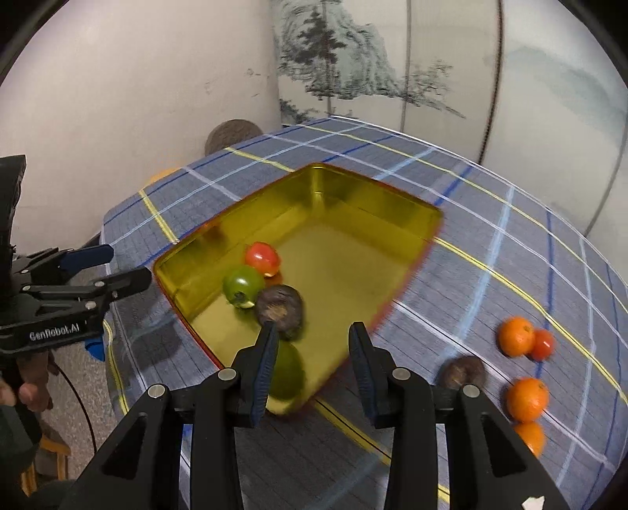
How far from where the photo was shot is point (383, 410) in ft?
0.205

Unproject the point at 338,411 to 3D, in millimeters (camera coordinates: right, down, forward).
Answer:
(19, 103, 149)

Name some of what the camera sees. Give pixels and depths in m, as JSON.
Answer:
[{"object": "gold rectangular tin tray", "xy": [408, 232], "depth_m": 0.264}]

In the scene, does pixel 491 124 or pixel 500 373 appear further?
pixel 491 124

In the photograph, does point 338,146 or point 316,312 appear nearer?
point 316,312

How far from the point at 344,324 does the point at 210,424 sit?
155mm

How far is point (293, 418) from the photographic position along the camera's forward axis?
14.7 centimetres

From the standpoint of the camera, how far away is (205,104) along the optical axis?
122.1cm

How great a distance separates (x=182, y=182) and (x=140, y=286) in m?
0.331

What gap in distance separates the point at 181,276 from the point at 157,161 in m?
1.513

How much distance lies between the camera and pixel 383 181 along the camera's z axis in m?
0.353

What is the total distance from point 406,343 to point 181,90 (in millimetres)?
1717

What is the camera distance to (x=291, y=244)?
0.261 m

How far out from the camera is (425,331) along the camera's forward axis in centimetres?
18.6

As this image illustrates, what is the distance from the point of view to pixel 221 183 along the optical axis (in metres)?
0.372

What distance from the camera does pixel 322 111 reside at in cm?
129.8

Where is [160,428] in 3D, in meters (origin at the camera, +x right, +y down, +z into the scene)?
(-0.043, 0.046, 0.046)

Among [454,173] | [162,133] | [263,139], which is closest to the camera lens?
[454,173]
